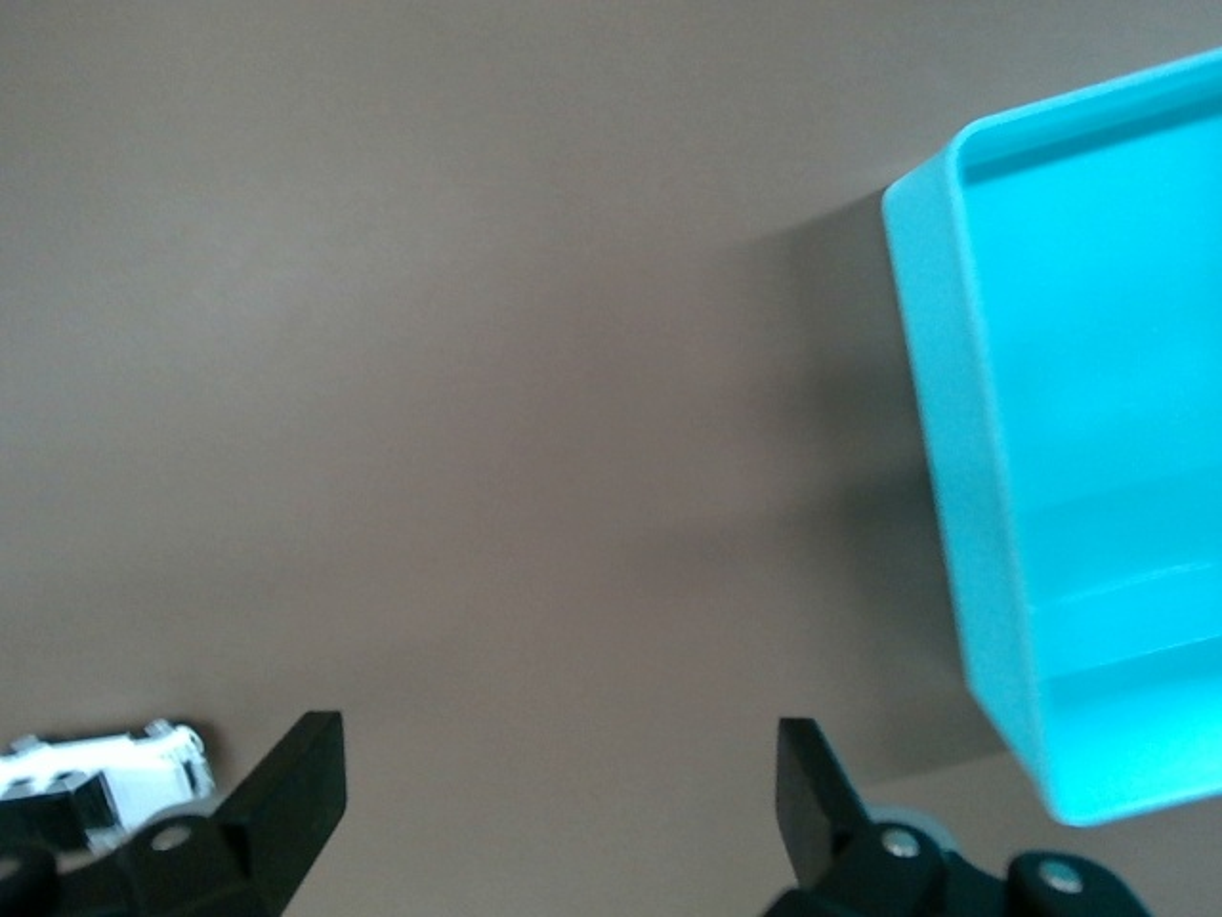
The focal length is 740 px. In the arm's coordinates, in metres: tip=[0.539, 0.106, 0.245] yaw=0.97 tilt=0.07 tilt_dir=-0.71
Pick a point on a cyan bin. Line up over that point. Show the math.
Cyan bin: pixel (1054, 239)
Spot straight below the gripper: (594, 484)
Error right in the picture ~ 0.244 m
Error up in the picture ~ 0.129 m
Picture right, in the arm's axes = (cos(yaw), sin(yaw)) = (cos(0.97), sin(0.97)) = (0.565, 0.825)
Picture up, in the arm's axes = (-sin(yaw), cos(yaw)) = (-0.825, 0.565)
Move = error right * picture right + error up * picture up = 0.244 * (0.565, 0.825) + 0.129 * (-0.825, 0.565) = (0.031, 0.274) m
Target = tip + move = (0.539, 0.106) + (0.031, 0.274) = (0.570, 0.380) m
Length of the move = sqrt(0.031**2 + 0.274**2) = 0.276 m
Lined up before moving (within 0.02 m)? 0.276 >= 0.02, so no
